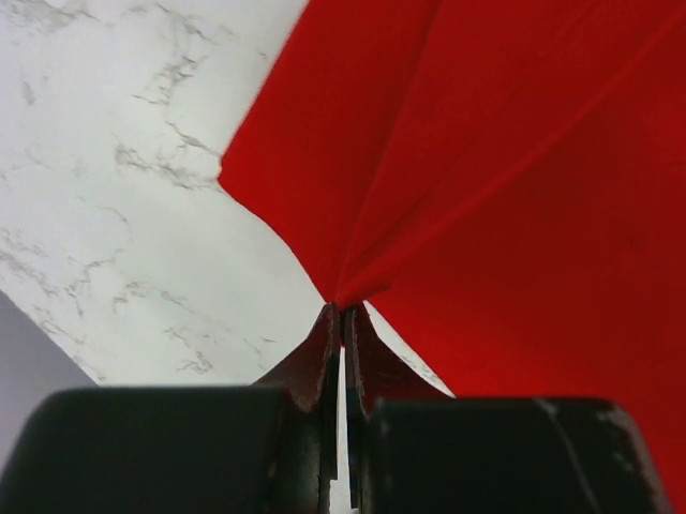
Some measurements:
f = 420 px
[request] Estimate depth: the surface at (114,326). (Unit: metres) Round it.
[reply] 0.29
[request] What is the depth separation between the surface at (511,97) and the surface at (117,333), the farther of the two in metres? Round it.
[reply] 0.14
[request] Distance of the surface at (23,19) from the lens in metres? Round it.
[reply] 0.22
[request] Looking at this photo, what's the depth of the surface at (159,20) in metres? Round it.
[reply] 0.19
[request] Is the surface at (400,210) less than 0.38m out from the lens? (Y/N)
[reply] Y
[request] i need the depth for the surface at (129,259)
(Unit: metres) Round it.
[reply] 0.26
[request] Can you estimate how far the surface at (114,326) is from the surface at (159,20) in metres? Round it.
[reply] 0.20
